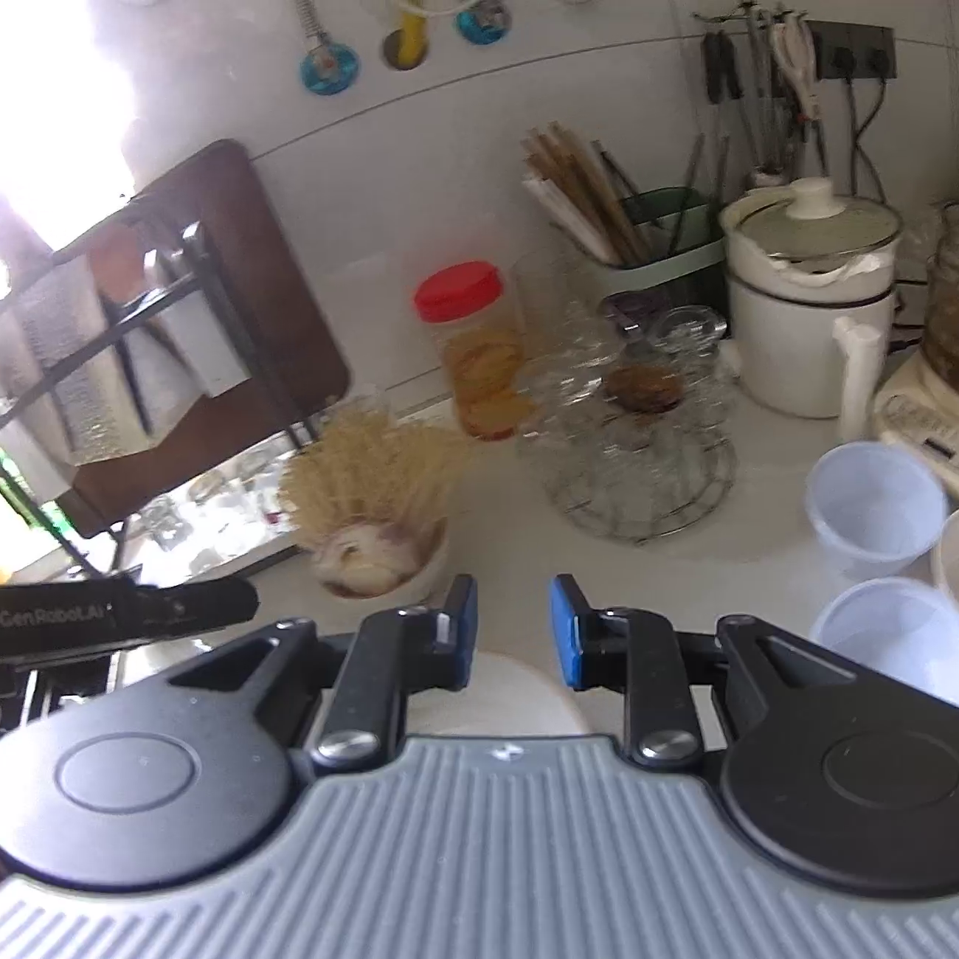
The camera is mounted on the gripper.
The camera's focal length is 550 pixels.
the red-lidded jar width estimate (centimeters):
8.3
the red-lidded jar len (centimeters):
18.4
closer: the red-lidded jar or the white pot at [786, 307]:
white pot
